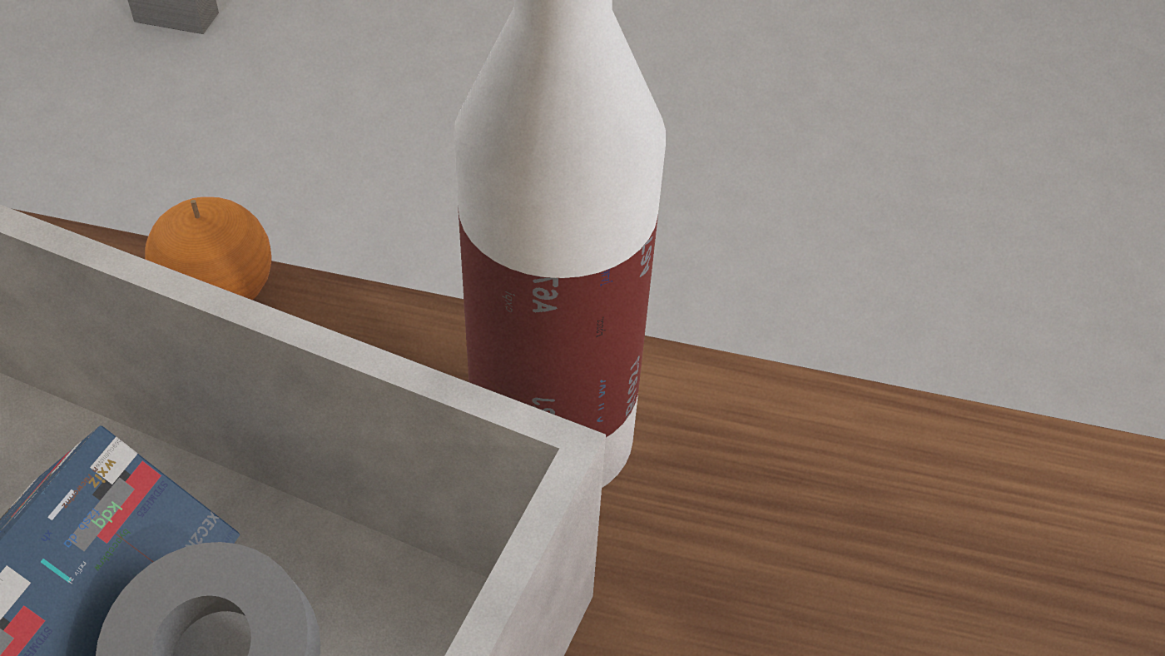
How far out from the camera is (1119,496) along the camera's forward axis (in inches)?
22.40

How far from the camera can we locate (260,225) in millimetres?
609

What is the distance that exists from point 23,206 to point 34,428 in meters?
1.564

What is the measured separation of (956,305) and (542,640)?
157.3 centimetres

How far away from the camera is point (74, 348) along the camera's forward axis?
537 millimetres

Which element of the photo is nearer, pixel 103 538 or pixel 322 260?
pixel 103 538

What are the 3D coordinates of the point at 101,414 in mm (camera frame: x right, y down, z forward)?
(-225, 41, 576)

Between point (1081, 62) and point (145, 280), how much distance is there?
2.195 meters

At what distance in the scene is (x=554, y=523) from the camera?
1.350ft

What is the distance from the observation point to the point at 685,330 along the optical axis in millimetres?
1852

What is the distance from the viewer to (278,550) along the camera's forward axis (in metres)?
0.533

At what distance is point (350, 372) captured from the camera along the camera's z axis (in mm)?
454

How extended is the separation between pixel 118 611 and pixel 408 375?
125 millimetres

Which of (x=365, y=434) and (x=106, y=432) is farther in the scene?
(x=365, y=434)

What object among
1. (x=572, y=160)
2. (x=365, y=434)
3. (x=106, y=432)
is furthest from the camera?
(x=365, y=434)

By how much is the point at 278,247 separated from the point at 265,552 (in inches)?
57.51

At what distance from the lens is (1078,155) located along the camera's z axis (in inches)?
84.21

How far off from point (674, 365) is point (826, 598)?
14.1cm

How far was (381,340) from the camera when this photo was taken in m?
0.615

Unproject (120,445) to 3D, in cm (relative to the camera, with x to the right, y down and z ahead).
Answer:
(-16.5, 4.2, 43.7)

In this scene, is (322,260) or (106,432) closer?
(106,432)

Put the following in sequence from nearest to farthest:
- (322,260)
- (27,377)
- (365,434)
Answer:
1. (365,434)
2. (27,377)
3. (322,260)

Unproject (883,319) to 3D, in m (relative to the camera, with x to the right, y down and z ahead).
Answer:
(0.460, -0.013, 1.879)
